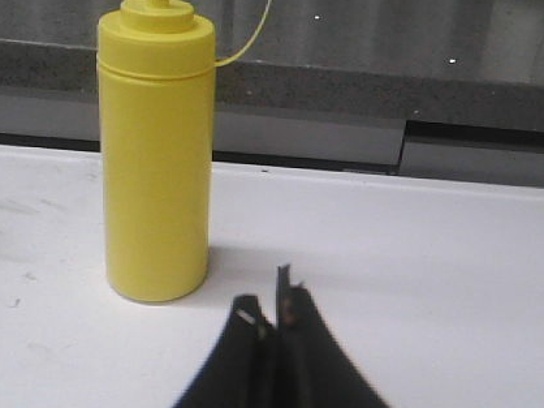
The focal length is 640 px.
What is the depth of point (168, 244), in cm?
36.4
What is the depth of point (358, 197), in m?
0.523
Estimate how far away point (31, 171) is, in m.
0.518
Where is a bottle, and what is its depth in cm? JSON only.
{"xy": [156, 44], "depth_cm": 30.8}
